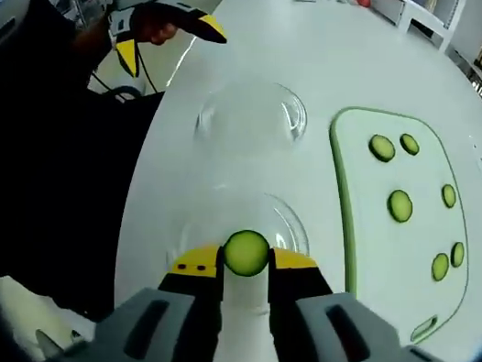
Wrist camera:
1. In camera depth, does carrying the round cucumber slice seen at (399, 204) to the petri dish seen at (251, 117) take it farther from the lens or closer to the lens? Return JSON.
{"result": "farther"}
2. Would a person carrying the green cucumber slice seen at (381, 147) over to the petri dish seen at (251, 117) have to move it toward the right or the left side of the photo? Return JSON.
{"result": "left"}
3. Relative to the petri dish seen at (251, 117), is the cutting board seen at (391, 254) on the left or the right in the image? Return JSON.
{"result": "right"}
